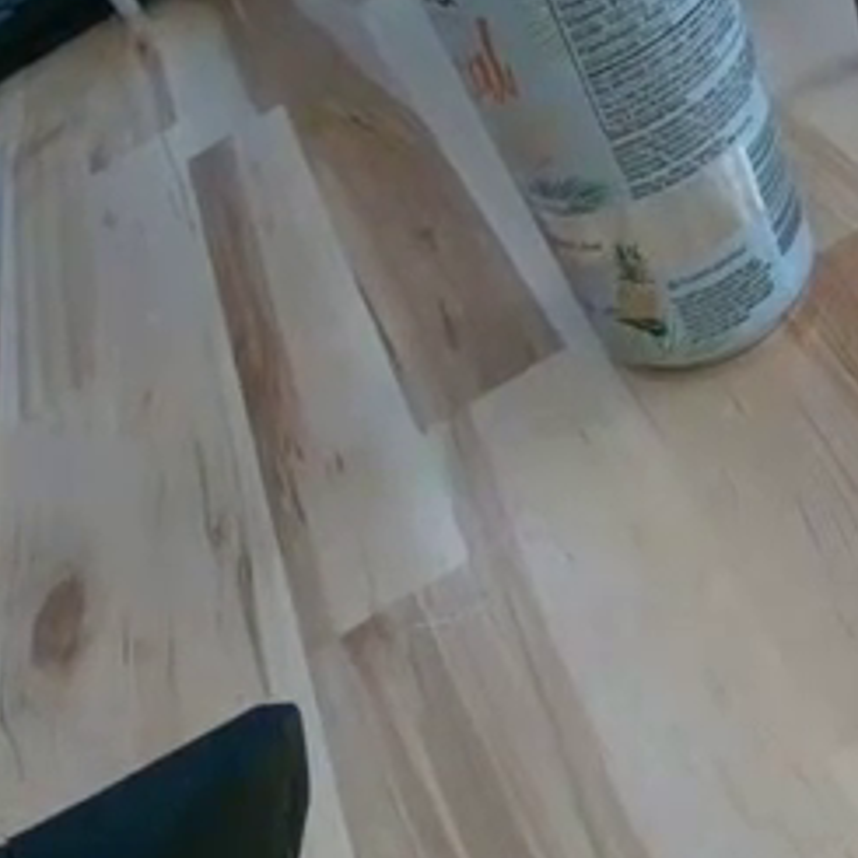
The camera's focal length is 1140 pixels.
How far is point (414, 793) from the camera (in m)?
0.225
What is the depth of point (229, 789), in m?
0.084
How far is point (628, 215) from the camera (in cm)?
23.2
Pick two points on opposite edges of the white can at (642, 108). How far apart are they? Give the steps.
Physical span ~ 5.2 cm
Edges: (516, 171), (751, 54)
Span in pixels = sqrt((751 - 516)**2 + (171 - 54)**2) = 263 px
